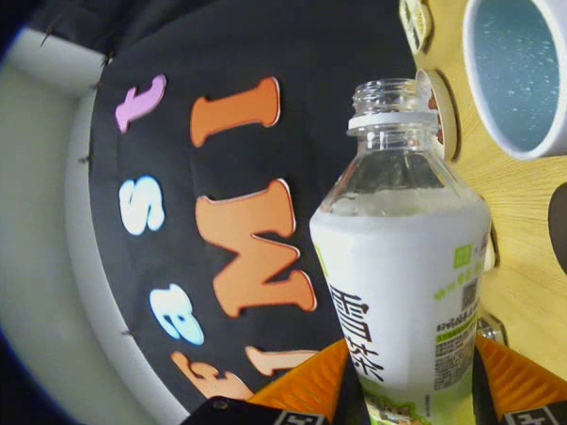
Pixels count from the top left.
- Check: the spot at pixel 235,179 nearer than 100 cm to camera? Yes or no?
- yes
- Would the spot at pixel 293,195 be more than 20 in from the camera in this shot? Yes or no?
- yes
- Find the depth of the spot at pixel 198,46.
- That's 88.4 cm.
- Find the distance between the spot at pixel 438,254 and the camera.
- Somewhere near 7.2 cm.
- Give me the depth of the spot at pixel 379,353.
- 9.0 cm from the camera.
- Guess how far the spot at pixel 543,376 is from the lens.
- The depth is 6.5 cm.
